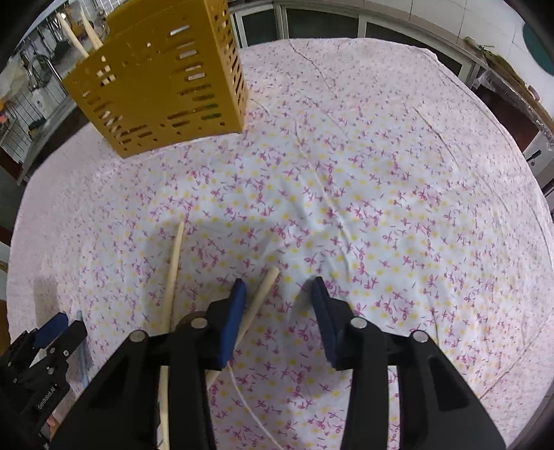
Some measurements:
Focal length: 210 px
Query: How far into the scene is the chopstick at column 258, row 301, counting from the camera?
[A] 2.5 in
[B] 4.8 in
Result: [B] 4.8 in
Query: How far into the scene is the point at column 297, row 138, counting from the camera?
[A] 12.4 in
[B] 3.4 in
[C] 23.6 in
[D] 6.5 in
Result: [D] 6.5 in
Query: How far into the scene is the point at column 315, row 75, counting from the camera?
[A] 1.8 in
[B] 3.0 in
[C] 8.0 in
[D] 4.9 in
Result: [C] 8.0 in
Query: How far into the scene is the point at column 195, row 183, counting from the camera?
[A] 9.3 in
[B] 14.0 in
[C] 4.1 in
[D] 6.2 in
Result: [D] 6.2 in
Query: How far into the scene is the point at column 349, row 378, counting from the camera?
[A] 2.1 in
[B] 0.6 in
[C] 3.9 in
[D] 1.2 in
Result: [C] 3.9 in
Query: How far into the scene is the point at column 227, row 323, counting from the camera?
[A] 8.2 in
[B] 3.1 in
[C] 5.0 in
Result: [B] 3.1 in
